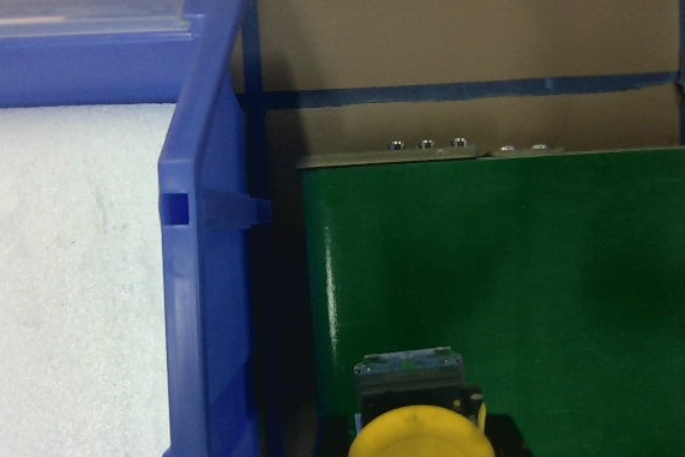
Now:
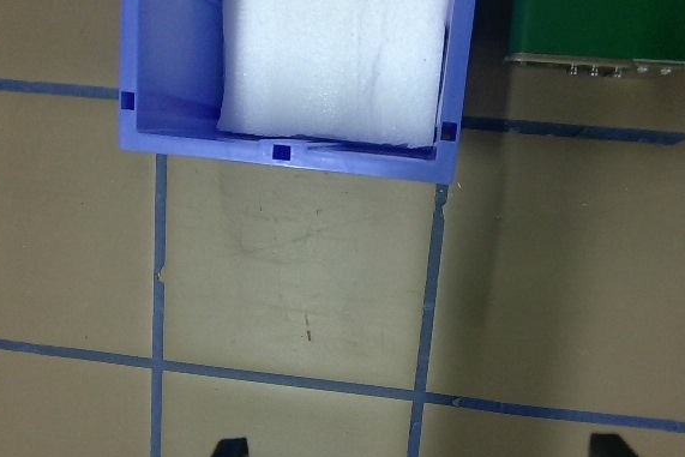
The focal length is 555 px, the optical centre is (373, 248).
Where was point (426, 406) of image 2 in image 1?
out of view
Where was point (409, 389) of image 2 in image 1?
out of view
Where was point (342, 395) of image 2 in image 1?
out of view
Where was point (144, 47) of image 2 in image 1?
out of view
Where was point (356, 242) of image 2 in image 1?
out of view
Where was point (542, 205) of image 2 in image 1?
out of view
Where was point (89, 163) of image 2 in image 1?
out of view
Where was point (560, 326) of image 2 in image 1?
out of view
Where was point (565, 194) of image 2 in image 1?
out of view
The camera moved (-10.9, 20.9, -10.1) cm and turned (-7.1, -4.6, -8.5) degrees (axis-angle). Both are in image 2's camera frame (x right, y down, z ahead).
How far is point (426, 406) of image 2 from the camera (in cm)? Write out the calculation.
Match in image 1: out of view, so can't triangulate
Estimated depth ≈ 48.7 cm
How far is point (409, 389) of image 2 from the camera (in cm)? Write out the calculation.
Match in image 1: out of view, so can't triangulate
Estimated depth ≈ 48.6 cm
